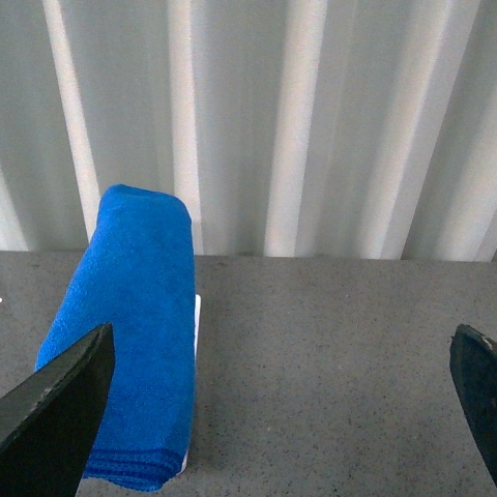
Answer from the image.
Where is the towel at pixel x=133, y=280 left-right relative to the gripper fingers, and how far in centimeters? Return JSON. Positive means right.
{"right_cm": -9.5}
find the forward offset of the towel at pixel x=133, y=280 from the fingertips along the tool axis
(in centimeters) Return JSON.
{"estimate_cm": 20.3}
